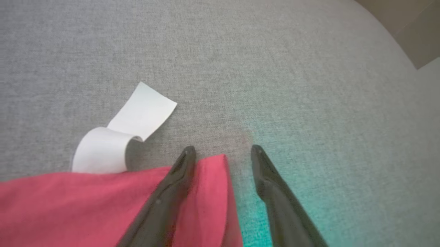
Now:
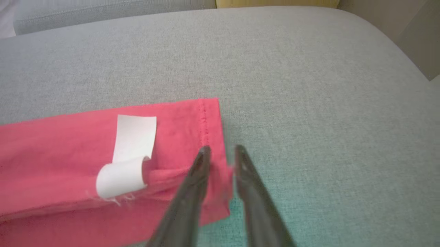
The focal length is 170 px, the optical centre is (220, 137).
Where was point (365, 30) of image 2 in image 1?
[376, 25]
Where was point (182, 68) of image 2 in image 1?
[130, 79]
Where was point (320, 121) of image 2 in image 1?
[355, 178]
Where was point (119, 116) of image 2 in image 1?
moved
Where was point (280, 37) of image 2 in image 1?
[286, 27]
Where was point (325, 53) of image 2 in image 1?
[344, 58]
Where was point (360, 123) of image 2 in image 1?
[396, 174]
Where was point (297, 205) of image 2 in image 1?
out of view
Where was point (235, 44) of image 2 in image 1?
[223, 34]
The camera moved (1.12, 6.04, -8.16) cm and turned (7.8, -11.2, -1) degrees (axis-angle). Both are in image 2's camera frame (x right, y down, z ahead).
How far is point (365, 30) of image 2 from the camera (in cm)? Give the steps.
In image 1: (376, 25)
Lens distortion: too large to triangulate
Estimated depth: about 27.6 cm
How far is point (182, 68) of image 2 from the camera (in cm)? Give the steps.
In image 1: (130, 79)
Lens distortion: small
With the camera's turn undone = (130, 79) rotated by (-7.8, 11.2, 1) degrees = (172, 106)
Parallax in y = 106 - 68 = 38 px
Pixels from centre = 106 - 137 = -31 px
Depth = (focal length * move down - pixels from centre * move ahead) / parallax = (170 * 6.04 - (-31) * (-8.16)) / 38 = (1026.8 - 252.96) / 38 = 773.84 / 38 = 20.4 cm
